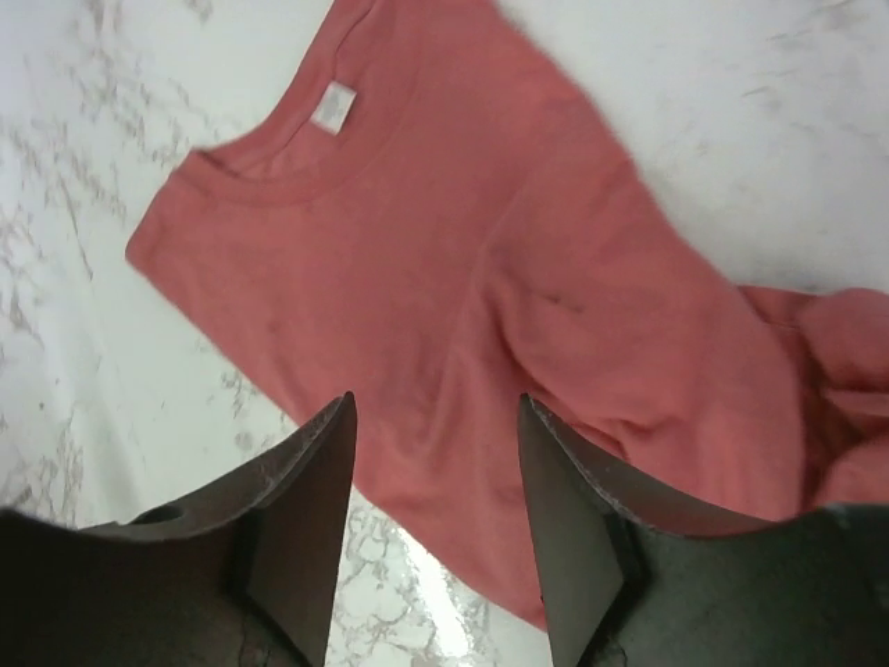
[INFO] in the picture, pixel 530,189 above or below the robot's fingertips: above
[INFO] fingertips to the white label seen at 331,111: 27 centimeters
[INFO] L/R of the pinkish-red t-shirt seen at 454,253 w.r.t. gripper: right
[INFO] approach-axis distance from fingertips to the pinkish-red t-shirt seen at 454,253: 17 centimeters
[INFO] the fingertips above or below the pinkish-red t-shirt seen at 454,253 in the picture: below
